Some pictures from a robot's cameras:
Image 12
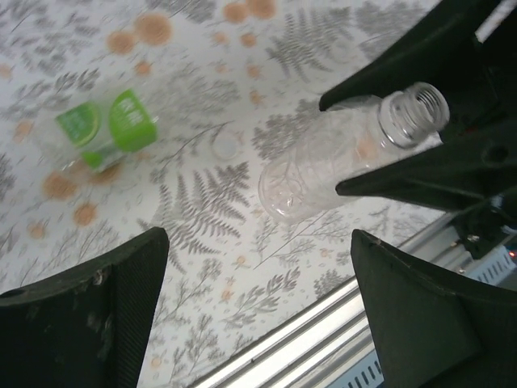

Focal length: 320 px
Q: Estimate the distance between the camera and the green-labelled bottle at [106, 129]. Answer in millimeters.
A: 289 mm
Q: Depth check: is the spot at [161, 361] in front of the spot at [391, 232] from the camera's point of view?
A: Yes
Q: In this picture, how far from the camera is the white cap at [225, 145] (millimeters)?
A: 378 mm
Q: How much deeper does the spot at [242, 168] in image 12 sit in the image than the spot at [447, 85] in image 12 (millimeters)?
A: 186 mm
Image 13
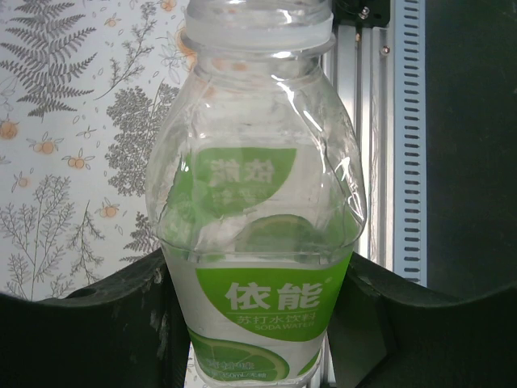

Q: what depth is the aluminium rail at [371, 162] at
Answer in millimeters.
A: 366 mm
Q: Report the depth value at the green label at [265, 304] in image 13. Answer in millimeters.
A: 87 mm
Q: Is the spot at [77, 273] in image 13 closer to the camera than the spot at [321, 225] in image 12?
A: Yes
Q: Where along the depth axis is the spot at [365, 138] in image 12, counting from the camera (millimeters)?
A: 182 mm
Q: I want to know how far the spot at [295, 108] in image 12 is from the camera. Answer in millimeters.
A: 412 mm
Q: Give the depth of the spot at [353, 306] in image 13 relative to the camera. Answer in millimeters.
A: 85 mm
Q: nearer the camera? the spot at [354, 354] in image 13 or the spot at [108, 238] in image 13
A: The spot at [354, 354] in image 13
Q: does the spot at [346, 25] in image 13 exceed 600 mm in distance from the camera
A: No
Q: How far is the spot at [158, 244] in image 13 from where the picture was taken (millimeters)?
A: 330 mm
